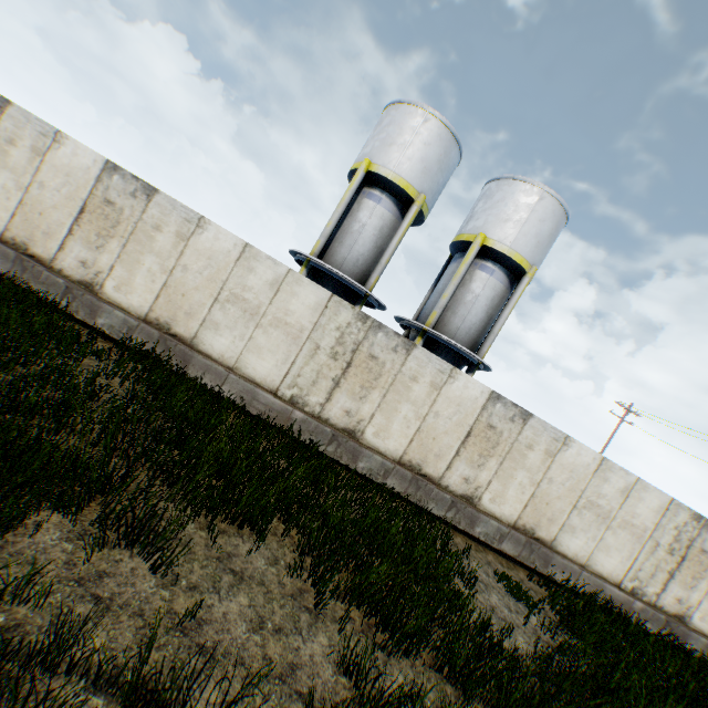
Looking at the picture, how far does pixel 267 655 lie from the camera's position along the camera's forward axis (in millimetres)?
3404

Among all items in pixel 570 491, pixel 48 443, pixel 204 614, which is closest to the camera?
pixel 204 614

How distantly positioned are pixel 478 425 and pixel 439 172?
1117 centimetres

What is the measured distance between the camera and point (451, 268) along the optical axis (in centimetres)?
1639

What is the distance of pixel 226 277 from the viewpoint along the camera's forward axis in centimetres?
870

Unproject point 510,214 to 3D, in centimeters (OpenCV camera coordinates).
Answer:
(662, -592, 1497)

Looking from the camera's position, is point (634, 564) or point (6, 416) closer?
point (6, 416)

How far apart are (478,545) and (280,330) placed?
25.6 feet

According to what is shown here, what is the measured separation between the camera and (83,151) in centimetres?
829

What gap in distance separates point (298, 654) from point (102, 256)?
9.10 meters

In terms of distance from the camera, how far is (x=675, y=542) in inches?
395

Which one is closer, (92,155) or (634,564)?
(92,155)

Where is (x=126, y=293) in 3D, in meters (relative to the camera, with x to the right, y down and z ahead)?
(-5.51, -1.46, 8.58)

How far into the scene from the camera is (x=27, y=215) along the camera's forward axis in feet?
27.3

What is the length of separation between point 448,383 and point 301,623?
6.52m

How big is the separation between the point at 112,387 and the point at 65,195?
17.8 feet

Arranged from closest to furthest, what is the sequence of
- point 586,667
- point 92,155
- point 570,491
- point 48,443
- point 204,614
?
point 204,614 → point 48,443 → point 586,667 → point 92,155 → point 570,491

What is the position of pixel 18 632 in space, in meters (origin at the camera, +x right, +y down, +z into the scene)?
(-2.41, 2.00, 2.54)

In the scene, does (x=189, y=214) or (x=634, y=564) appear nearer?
(x=189, y=214)

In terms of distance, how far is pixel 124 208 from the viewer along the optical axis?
8.44 m

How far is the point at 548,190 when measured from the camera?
582 inches

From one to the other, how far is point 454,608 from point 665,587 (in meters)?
9.23

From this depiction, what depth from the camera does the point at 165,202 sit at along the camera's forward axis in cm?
849
